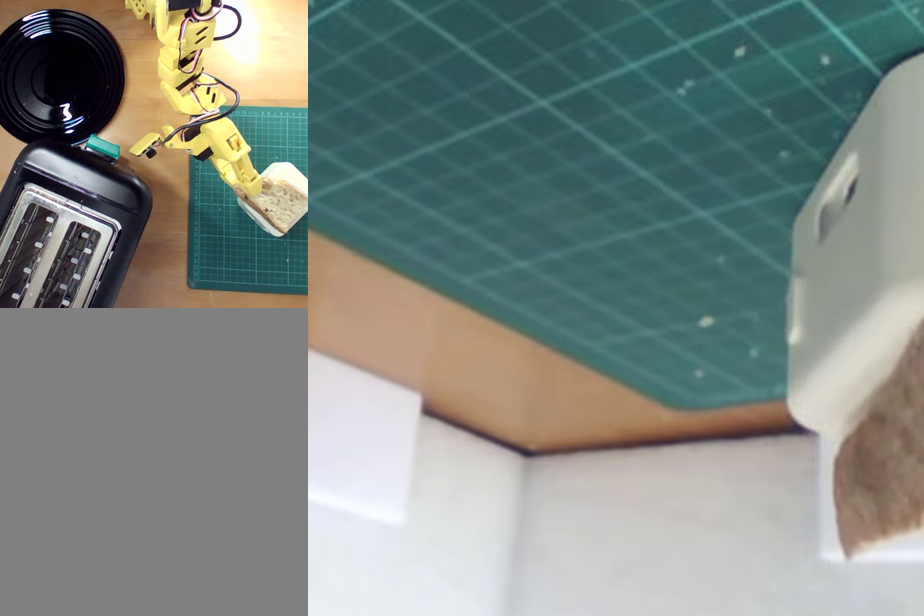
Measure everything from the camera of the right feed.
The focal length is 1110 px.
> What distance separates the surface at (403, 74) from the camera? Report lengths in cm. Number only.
26.7
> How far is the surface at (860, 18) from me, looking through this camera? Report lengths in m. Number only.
0.240
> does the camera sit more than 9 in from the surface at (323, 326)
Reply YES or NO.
YES
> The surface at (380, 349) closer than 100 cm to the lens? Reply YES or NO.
YES
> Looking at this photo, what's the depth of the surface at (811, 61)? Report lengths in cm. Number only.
25.4
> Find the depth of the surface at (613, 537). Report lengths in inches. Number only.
21.2
